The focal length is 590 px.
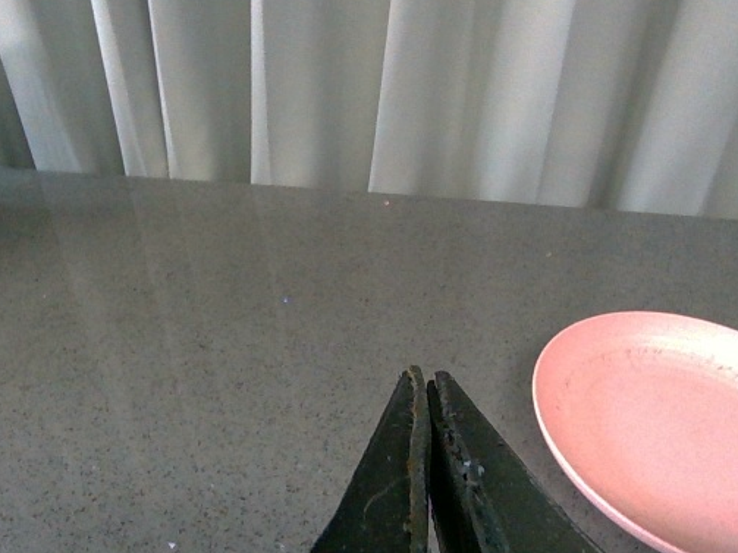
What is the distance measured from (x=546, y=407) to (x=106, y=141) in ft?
2.148

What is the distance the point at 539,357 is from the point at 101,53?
578 mm

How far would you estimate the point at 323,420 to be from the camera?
1.353ft

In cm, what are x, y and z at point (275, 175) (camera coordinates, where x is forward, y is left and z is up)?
(74.0, 11.9, 12.8)

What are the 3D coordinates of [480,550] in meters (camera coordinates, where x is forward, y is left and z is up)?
(0.067, -0.013, -0.031)

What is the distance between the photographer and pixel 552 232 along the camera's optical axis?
0.650m

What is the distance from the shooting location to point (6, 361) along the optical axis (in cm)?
46.5

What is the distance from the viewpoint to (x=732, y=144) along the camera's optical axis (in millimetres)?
647

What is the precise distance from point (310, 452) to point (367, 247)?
0.278 m

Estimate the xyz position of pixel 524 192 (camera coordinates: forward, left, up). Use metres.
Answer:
(0.705, -0.188, 0.101)

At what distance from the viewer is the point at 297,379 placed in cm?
44.8

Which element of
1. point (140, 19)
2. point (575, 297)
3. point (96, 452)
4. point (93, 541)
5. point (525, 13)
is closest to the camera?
point (93, 541)

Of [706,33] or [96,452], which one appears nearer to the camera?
[96,452]

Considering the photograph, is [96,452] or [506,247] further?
[506,247]

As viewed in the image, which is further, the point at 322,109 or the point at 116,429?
the point at 322,109

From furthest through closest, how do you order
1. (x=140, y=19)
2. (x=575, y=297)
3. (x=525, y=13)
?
(x=140, y=19) > (x=525, y=13) > (x=575, y=297)

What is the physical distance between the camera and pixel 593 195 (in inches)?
28.26

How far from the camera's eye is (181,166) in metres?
0.749

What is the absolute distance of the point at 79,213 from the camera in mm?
686

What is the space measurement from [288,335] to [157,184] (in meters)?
0.375

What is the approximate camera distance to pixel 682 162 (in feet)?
2.161

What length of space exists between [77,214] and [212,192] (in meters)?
0.158

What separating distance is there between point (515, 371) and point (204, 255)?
1.100 ft
